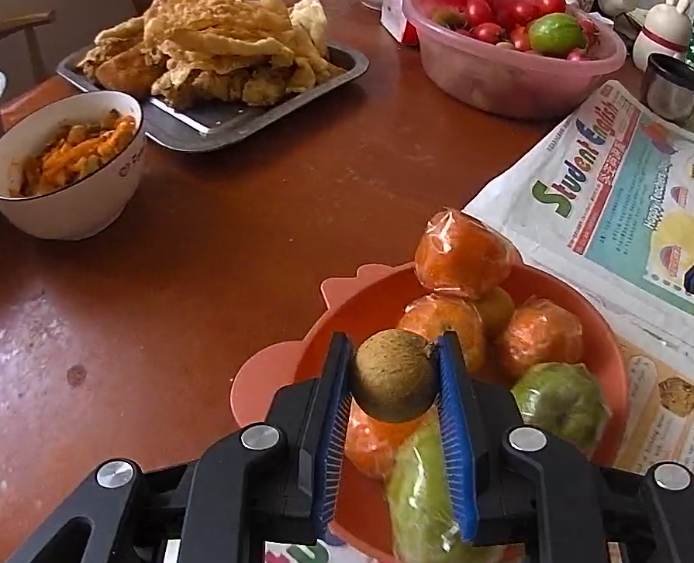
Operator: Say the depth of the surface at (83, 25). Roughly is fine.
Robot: 36 in
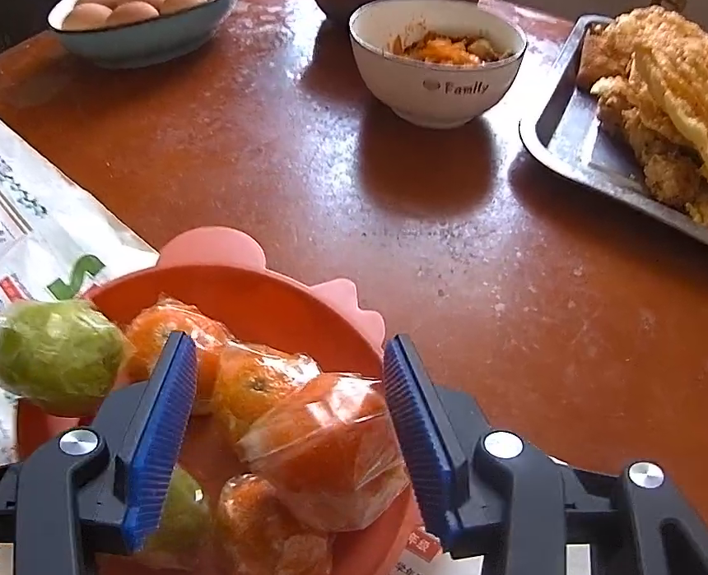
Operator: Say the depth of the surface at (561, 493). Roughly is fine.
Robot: 3 in
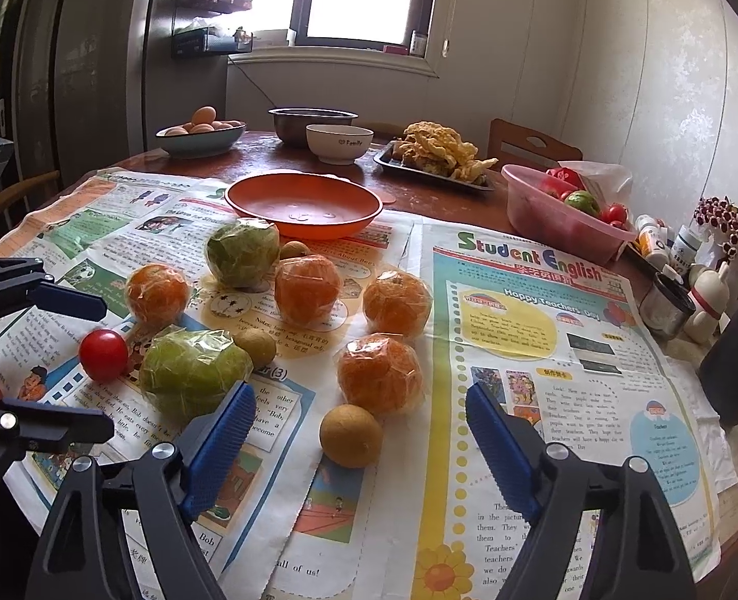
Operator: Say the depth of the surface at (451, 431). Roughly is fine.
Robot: 6 in
